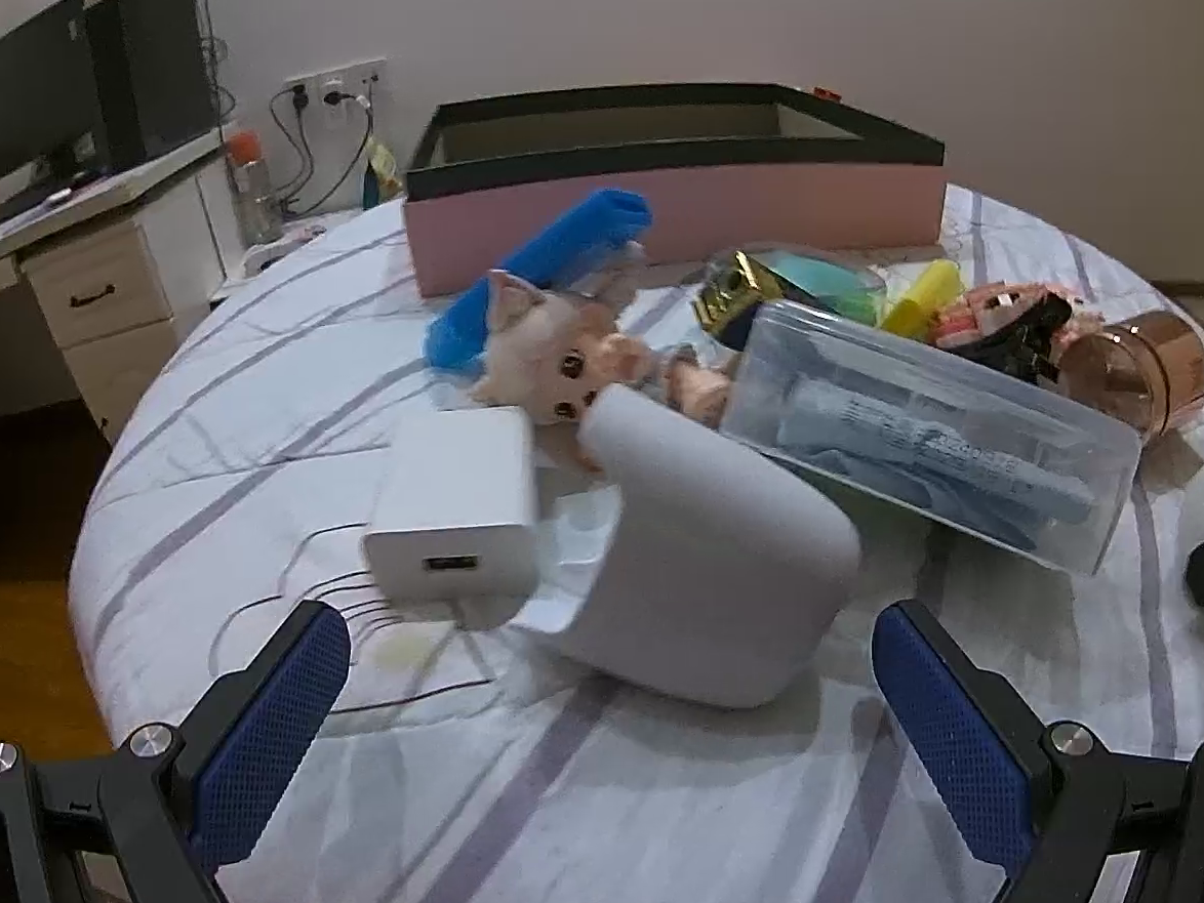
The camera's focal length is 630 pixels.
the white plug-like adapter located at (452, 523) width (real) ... 37 mm
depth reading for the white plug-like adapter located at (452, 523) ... 132 mm
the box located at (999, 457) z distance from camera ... 116 mm
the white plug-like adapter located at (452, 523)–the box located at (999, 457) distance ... 119 mm
